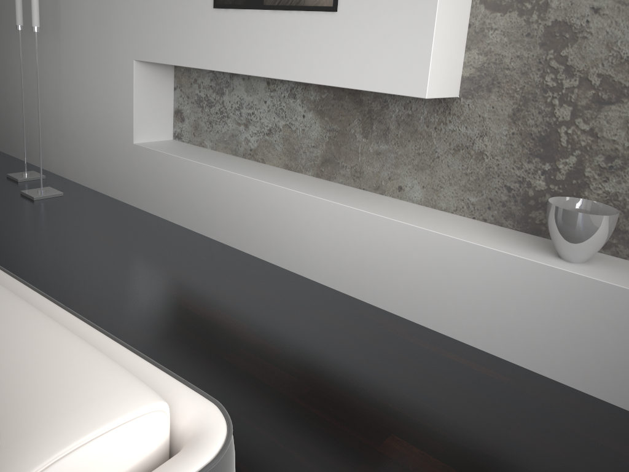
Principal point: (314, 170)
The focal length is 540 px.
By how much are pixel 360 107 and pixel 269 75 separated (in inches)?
17.5

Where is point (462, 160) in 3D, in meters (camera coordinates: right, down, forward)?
(0.61, -0.04, 2.21)

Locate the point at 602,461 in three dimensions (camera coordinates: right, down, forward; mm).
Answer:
(775, 781, 1453)

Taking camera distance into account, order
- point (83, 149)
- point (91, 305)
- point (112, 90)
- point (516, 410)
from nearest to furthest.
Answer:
point (516, 410) < point (91, 305) < point (112, 90) < point (83, 149)

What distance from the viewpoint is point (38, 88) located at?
3.21 metres

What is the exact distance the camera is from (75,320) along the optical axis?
69cm

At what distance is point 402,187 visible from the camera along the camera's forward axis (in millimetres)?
2411

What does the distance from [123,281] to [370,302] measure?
1.04 metres

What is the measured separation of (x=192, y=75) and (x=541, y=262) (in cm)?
222

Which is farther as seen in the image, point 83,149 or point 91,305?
point 83,149

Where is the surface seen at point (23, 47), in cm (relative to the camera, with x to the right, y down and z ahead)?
(-211, -90, 392)

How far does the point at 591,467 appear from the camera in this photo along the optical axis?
1.43 meters

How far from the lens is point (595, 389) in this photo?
1.73 m

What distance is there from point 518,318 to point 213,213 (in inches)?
62.3

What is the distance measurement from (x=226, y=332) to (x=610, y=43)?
167 centimetres

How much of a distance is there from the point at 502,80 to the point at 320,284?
115 centimetres

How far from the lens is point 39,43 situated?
377cm

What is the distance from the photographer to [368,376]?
1.75 metres

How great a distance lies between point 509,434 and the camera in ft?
5.02

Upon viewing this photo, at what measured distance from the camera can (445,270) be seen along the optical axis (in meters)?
2.02

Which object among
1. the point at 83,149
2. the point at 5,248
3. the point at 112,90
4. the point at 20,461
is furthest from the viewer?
the point at 83,149

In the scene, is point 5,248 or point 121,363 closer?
point 121,363

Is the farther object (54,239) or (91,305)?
(54,239)
